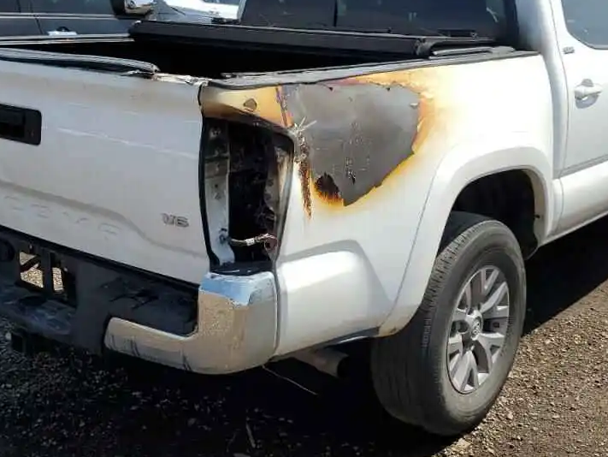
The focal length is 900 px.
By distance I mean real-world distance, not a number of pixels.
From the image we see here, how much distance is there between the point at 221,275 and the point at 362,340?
0.88m

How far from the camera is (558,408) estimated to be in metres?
3.70

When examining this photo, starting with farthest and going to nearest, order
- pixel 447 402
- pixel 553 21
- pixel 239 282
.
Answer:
pixel 553 21 → pixel 447 402 → pixel 239 282

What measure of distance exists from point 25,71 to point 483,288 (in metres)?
1.78

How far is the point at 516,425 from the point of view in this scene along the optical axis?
3559mm

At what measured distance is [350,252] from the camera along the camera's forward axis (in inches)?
104

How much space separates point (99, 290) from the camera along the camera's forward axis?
271 cm

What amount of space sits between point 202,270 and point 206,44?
1.93m

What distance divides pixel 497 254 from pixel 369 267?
0.80 meters

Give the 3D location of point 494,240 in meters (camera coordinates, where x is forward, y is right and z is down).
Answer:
(3.25, 0.69, 0.04)

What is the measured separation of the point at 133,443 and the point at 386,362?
1008 mm

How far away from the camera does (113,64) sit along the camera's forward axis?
8.63 feet

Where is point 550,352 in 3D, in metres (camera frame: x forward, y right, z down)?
(4.22, 1.15, 0.58)

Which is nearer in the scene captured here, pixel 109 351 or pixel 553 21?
pixel 109 351

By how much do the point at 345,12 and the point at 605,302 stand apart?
6.93ft

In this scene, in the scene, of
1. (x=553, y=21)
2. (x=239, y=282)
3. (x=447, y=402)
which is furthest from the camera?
(x=553, y=21)

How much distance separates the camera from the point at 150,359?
2.60m

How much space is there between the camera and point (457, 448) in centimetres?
340

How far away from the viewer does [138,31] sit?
169 inches

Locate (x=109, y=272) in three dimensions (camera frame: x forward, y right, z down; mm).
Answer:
(2725, -588, 133)

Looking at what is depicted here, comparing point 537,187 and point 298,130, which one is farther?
point 537,187

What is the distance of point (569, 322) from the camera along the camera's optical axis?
15.0 ft

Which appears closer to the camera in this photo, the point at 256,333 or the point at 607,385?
the point at 256,333
